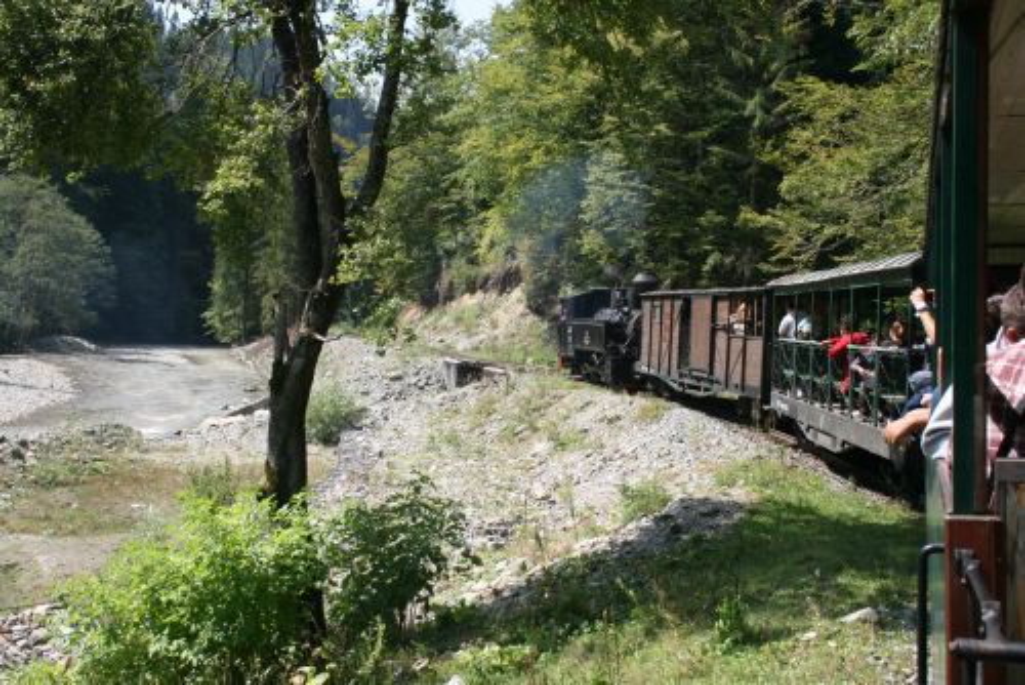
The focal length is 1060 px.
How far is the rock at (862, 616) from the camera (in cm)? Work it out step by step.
Edges: (838, 619), (880, 618)
Physical span ≈ 30.0 cm
Span in pixels = √((880 - 838)² + (619 - 618)²) = 42 px
Distance = focal length × physical span / span in pixels = 1060 × 30.0 / 42 = 757.1 cm
